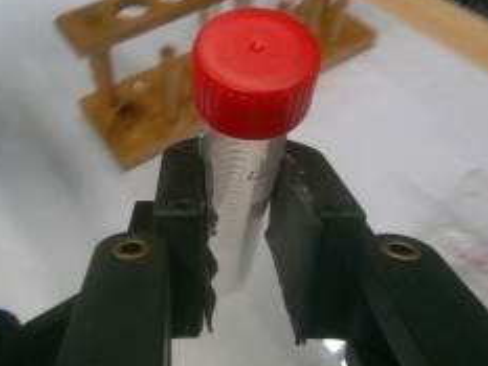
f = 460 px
Side to side, the width of the red screw cap is about 0.016 m.
The estimated depth of the red screw cap from the camera is 0.058 m.
